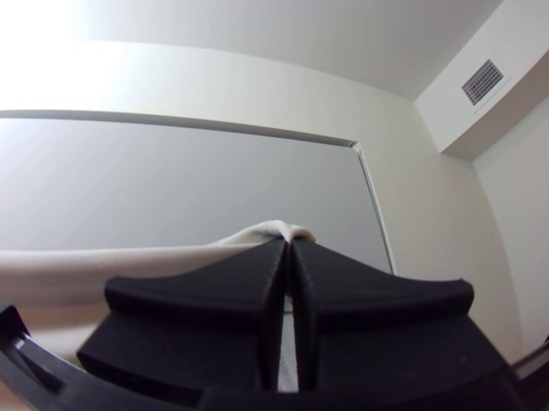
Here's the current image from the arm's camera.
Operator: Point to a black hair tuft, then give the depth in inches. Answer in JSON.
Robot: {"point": null, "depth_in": null}
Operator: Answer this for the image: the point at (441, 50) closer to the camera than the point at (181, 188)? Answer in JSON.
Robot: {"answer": false}
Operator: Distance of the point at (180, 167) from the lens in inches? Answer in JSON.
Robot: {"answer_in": 25.6}
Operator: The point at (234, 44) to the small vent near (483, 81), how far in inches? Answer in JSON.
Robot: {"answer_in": 49.1}
